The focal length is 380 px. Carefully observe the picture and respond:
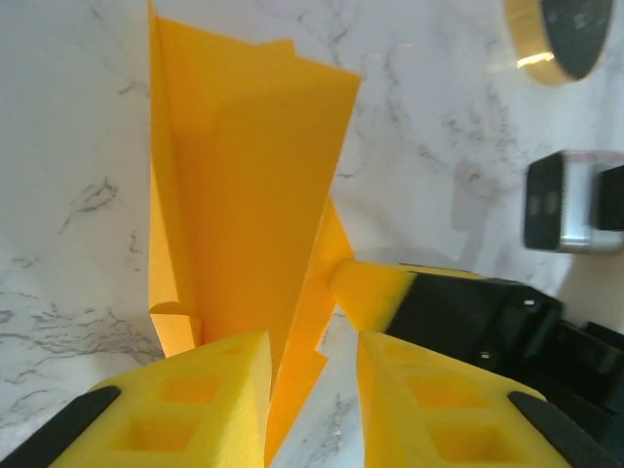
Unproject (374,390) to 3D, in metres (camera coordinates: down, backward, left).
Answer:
(0.030, -0.073, -0.012)

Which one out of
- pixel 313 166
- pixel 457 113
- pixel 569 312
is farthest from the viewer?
pixel 457 113

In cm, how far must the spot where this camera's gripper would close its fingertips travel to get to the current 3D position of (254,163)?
5.6

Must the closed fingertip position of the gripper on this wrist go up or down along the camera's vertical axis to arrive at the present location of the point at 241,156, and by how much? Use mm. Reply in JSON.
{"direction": "up", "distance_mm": 53}

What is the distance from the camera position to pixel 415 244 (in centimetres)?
22.6

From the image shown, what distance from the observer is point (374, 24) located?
0.188m

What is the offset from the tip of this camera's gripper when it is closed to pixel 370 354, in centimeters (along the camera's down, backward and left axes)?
(-0.5, 1.7, -1.1)

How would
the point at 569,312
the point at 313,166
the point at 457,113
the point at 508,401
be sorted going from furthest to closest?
the point at 457,113
the point at 569,312
the point at 313,166
the point at 508,401

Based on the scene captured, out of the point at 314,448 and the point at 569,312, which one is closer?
the point at 569,312

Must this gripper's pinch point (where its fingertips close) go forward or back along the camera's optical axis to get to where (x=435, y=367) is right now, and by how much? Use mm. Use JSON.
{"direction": "back", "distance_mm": 23}

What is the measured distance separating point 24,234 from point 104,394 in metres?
0.077

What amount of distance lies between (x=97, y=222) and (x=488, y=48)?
0.840 ft

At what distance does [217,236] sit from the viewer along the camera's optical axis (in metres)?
0.129

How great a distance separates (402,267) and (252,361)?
4.14 inches

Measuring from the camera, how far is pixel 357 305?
6.14 inches

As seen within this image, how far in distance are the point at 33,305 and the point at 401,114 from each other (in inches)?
7.22

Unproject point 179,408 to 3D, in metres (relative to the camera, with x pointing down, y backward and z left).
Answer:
(0.027, -0.059, 0.020)

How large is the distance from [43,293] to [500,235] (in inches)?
11.21

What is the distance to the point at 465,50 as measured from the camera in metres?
0.236

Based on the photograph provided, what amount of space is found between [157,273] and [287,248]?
0.052 meters

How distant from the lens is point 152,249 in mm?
134

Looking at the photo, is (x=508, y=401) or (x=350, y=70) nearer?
(x=508, y=401)

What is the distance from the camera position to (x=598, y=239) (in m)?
0.144

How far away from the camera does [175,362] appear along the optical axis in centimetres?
7.3

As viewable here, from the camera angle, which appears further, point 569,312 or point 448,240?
point 448,240

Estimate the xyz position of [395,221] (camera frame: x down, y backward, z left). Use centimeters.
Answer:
(-0.6, -21.3, -4.7)

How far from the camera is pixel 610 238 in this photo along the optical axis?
0.142 meters
